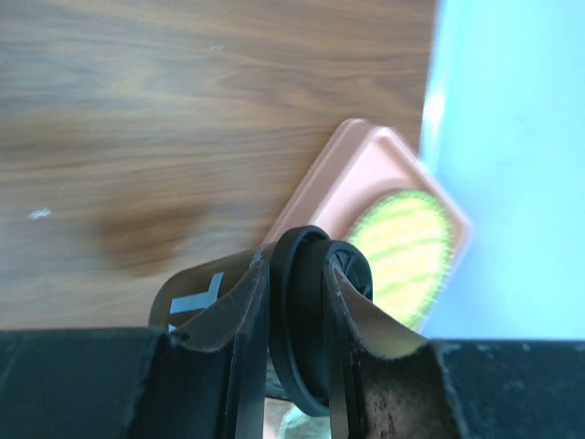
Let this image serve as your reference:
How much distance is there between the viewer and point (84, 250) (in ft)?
0.813

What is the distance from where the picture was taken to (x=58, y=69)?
215mm

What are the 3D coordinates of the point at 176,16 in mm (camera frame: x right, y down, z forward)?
(-84, -143, 244)

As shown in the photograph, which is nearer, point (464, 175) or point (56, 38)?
point (56, 38)

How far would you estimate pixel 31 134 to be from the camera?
8.51 inches

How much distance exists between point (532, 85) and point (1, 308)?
506 mm

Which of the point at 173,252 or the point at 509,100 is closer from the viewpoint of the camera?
the point at 173,252

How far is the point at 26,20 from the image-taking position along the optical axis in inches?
7.97

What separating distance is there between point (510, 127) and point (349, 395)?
16.72 inches

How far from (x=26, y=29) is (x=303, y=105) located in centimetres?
19.4

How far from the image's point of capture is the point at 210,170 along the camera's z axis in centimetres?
28.4

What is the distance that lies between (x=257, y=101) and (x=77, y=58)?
12.6 cm

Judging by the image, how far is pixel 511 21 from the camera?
388mm

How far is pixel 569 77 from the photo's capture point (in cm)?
34.9

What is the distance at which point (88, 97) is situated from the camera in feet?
0.745

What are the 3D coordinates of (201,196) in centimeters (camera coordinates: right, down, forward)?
(-7.8, -2.3, 28.5)

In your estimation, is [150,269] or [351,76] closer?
[150,269]

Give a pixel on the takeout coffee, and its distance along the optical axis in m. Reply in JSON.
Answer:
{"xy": [294, 275], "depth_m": 0.141}
